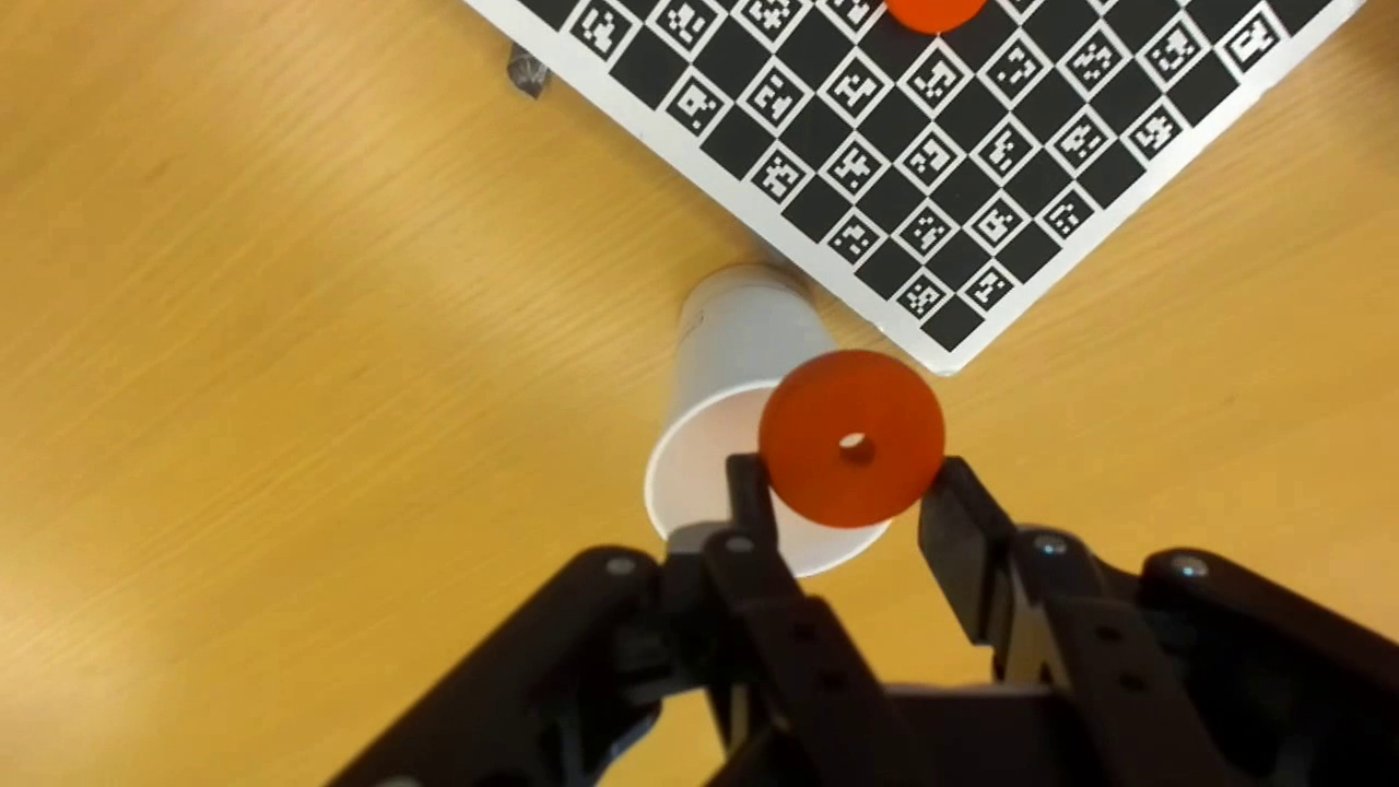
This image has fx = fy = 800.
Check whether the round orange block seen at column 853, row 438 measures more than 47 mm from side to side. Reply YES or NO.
NO
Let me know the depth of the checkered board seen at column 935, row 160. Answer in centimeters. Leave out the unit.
29.6
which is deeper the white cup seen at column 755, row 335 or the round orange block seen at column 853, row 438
white cup
